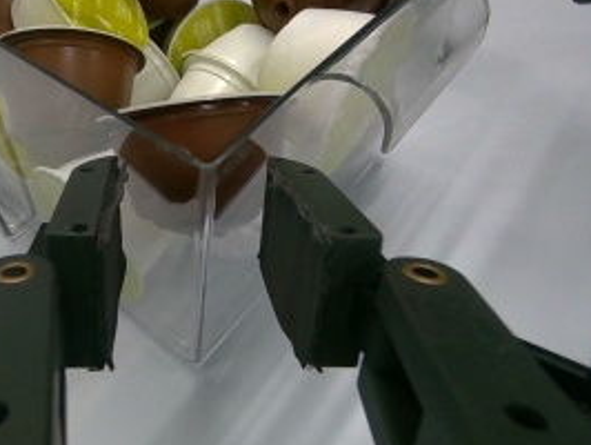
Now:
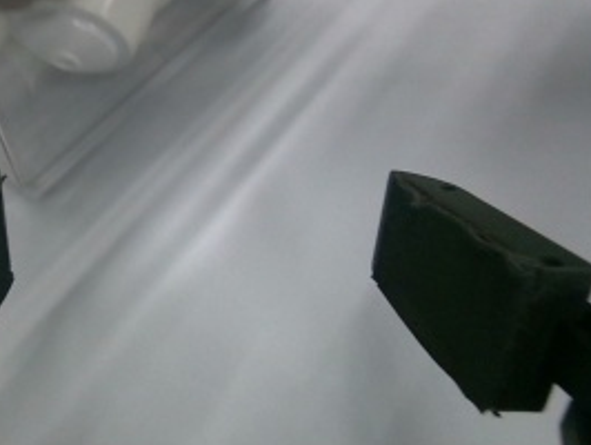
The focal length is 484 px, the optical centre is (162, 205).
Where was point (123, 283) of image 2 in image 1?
[194, 383]
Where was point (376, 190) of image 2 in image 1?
hidden
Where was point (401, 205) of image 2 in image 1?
on the gripper
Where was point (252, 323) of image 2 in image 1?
[302, 423]
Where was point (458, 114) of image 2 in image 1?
[482, 239]
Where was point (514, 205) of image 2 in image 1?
[538, 323]
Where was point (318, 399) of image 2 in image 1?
out of view
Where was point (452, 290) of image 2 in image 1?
on the gripper
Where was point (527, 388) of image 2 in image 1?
on the gripper
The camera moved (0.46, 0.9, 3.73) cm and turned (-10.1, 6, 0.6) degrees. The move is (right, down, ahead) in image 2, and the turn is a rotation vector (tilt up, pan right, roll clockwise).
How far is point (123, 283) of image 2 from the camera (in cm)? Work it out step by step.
Match in image 1: (194, 383)
Lens distortion: small
With the camera's turn undone = (194, 383) rotated by (10.1, -6, -0.6) degrees = (144, 291)
Disparity in x = 144 - 123 = 21 px
Pixels from centre = 144 - 162 = -18 px
Depth = (focal length × move right - pixels from centre × move ahead) / disparity = (484 × 0.46 - (-18) × 3.73) / 21 = (222.64 - (-67.14)) / 21 = 289.78 / 21 = 13.8 cm
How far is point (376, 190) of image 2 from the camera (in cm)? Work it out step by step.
Match in image 1: hidden, so can't triangulate
Depth by eye ≈ 15.2 cm
